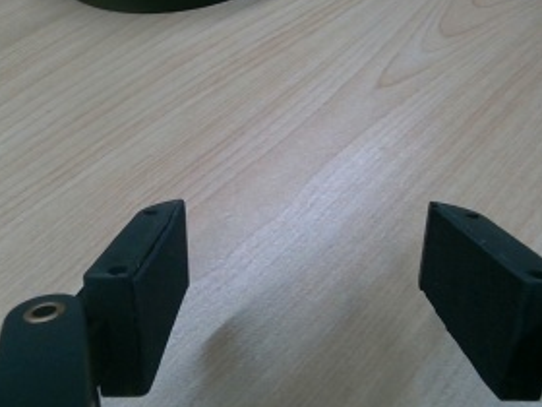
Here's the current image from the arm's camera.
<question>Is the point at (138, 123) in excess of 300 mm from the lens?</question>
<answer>no</answer>
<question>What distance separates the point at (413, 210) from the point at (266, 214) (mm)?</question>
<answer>48 mm</answer>
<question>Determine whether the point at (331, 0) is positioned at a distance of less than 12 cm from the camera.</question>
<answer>no</answer>
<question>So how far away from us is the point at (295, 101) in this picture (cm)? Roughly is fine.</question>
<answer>17 cm</answer>
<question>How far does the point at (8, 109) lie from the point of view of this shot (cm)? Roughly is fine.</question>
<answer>18 cm</answer>
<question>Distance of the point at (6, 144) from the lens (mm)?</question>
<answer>165 mm</answer>
